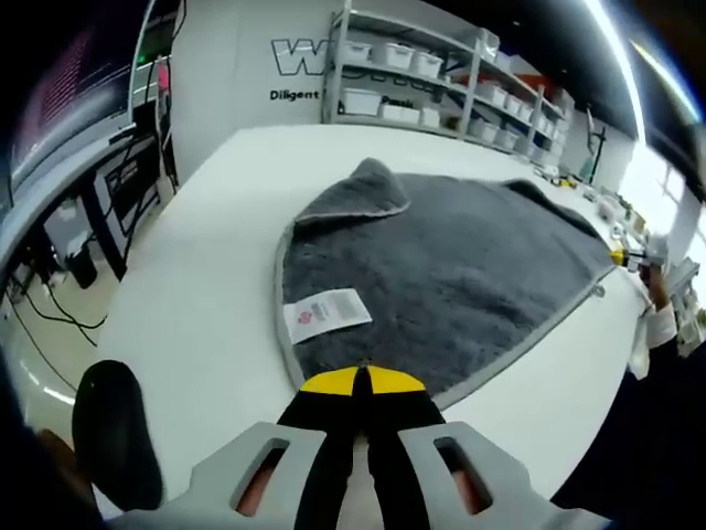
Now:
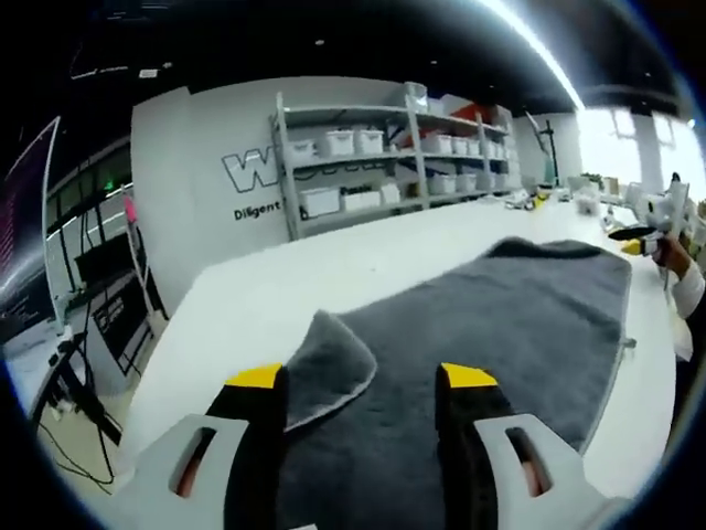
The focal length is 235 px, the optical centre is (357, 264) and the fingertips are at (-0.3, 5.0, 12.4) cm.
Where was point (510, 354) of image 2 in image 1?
[505, 239]
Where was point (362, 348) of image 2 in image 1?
[402, 188]
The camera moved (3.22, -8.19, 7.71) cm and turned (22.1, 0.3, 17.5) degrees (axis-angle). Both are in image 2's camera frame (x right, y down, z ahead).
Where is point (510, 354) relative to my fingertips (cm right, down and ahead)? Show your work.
Same point in image 1: (505, 239)
Lens distortion: too large to triangulate
Depth by eye ≈ 18.8 cm
Right of the camera ≈ 15.5 cm
Down from the camera ≈ 9.1 cm
Offset = (right, down, depth) − fingertips = (15.5, 9.1, 18.8) − (-0.3, 5.0, 12.4) = (15.8, 4.1, 6.4) cm
Is that point where the fingertips would close? no
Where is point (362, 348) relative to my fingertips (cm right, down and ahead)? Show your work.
Same point in image 1: (402, 188)
Lens distortion: too large to triangulate
Depth by eye ≈ 23.9 cm
Right of the camera ≈ 0.6 cm
Down from the camera ≈ 8.9 cm
Offset = (right, down, depth) − fingertips = (0.6, 8.9, 23.9) − (-0.3, 5.0, 12.4) = (0.9, 3.9, 11.5) cm
Is that point where the fingertips would close? no
